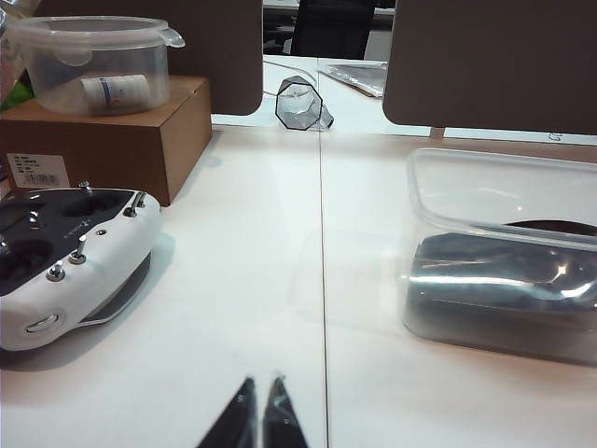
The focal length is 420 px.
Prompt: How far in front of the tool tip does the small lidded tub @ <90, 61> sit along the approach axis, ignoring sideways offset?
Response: 14.2 in

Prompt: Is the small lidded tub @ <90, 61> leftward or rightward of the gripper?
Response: left

